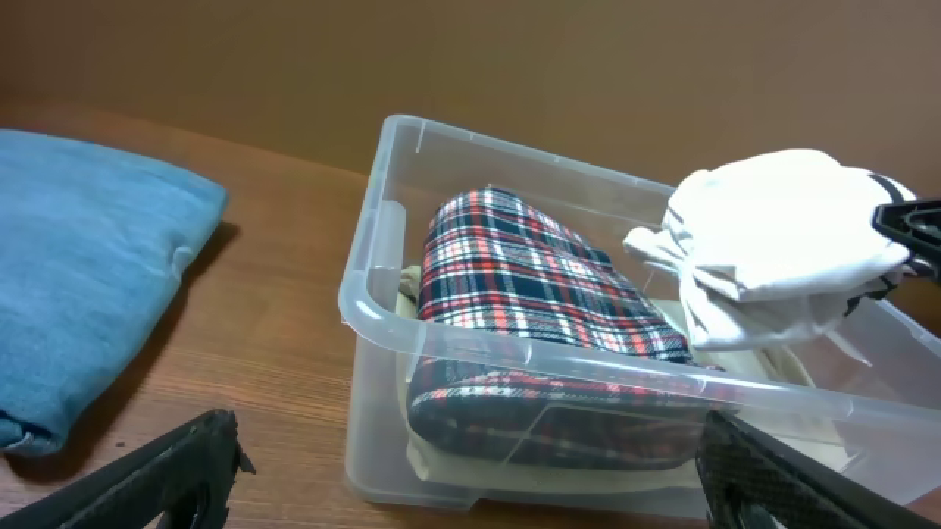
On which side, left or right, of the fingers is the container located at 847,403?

The container located at 847,403 lies to the gripper's right.

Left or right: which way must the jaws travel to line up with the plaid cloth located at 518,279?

To center on the plaid cloth located at 518,279, the arm must translate right.

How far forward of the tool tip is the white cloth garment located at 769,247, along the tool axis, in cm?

The forward offset of the white cloth garment located at 769,247 from the gripper's fingertips along the gripper's pointing direction is 16.7 cm.

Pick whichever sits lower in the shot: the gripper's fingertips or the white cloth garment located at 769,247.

The gripper's fingertips are lower in the shot.

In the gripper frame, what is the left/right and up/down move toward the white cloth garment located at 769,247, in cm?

To line the gripper up with the white cloth garment located at 769,247 in its own frame, it should move 16.3 cm right and 3.3 cm down.

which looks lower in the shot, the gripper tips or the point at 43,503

The point at 43,503 is lower in the shot.

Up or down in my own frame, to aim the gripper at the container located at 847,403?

For pointing at the container located at 847,403, the required vertical shift in the gripper's frame is down.

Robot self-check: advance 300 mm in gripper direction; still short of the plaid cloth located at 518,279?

nope

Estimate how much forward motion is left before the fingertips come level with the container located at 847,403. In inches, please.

Along the tool axis, the container located at 847,403 sits beyond the tool tip by 3.7 in.

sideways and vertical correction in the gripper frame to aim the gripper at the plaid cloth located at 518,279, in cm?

To line the gripper up with the plaid cloth located at 518,279 in its own frame, it should move 2.9 cm right and 6.6 cm down.

